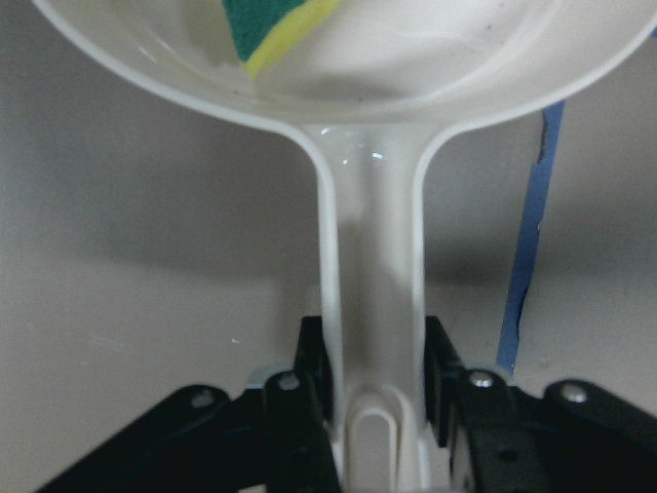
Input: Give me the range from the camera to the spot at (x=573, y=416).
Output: Around 3.9 in.
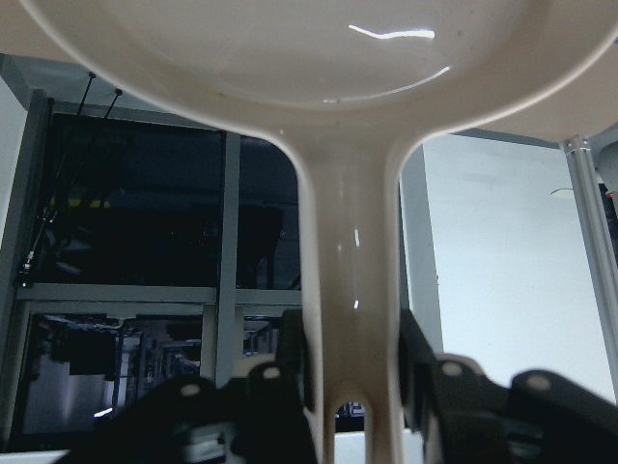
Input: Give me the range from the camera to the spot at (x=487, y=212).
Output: Around 67.1 in.
